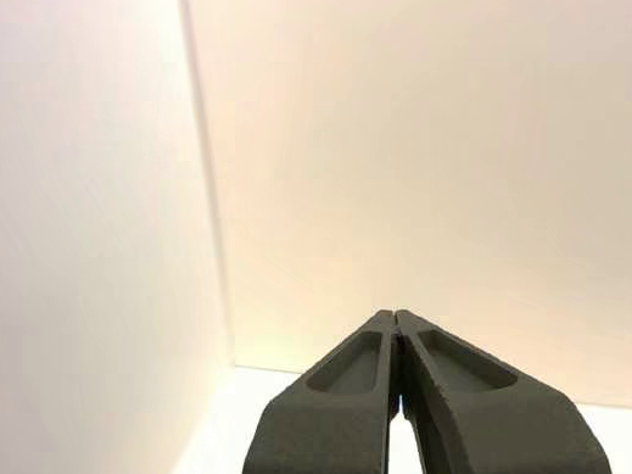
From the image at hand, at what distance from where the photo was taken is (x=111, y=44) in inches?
17.70

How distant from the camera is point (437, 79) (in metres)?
0.52

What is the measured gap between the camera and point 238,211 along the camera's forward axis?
65.7 cm

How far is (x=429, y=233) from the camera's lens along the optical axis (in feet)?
1.99

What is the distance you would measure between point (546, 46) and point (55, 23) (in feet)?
1.36

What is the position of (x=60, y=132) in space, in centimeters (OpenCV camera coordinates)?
(-18.7, -7.7, 40.4)

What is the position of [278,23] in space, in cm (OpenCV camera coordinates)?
(-3.7, -21.6, 54.0)

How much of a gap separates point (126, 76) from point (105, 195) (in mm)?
106

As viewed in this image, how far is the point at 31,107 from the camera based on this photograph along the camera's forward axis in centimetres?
37.6

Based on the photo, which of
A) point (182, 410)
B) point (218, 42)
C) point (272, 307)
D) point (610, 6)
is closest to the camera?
point (610, 6)

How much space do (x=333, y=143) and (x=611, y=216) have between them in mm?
312

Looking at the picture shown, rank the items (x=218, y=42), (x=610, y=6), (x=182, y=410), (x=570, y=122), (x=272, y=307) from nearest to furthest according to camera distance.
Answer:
(x=610, y=6)
(x=570, y=122)
(x=218, y=42)
(x=182, y=410)
(x=272, y=307)

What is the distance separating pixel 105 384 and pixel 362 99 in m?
0.37

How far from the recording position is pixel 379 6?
19.96 inches

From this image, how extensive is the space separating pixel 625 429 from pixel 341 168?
47.9cm

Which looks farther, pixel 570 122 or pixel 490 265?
pixel 490 265

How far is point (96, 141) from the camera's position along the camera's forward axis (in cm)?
44.3

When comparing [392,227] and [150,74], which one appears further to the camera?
[392,227]

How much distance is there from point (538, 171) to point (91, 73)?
16.88 inches

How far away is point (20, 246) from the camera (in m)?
0.38

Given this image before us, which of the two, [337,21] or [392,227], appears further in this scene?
[392,227]

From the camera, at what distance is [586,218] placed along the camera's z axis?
0.55 m

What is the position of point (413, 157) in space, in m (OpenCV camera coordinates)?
(0.107, -0.086, 0.568)
